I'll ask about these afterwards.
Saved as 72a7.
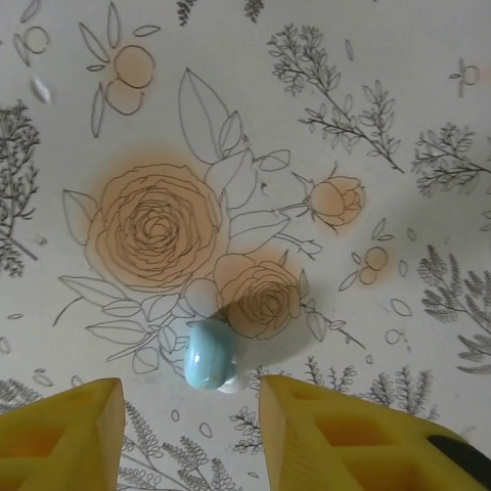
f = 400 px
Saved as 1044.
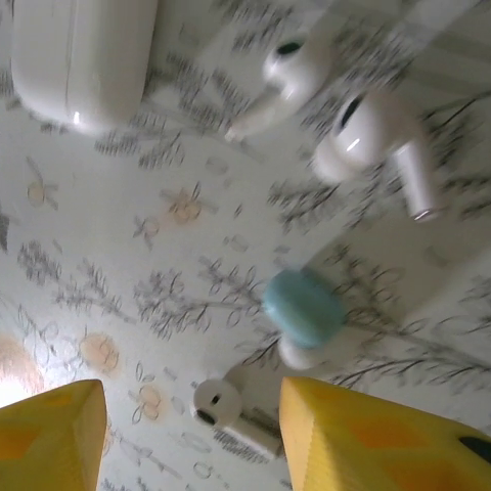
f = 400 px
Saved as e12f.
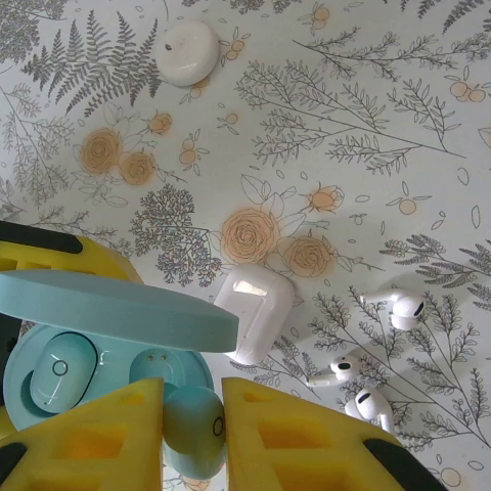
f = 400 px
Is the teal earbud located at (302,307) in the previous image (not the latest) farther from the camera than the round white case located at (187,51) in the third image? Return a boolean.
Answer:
false
